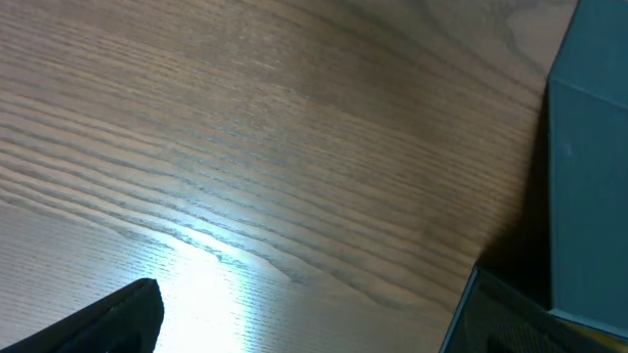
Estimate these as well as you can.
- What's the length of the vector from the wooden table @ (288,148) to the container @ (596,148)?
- 241 mm
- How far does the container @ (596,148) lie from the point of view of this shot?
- 258 mm
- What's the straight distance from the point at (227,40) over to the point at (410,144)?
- 160 mm
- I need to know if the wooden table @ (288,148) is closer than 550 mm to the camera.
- yes
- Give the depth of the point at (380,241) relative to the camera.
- 272 mm
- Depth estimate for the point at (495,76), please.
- 266 mm
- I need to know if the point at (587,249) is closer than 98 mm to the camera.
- no
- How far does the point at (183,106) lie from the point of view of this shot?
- 246 mm
